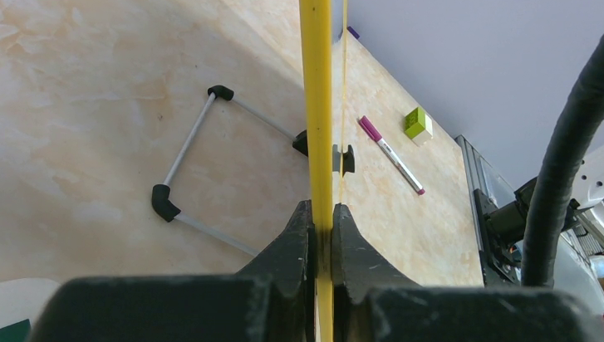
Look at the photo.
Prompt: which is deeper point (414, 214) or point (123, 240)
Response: Probably point (414, 214).

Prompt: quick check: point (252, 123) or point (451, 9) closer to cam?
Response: Point (252, 123).

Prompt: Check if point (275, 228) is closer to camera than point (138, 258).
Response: no

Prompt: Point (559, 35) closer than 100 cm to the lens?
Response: yes

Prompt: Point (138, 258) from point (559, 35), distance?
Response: roughly 85.0 cm

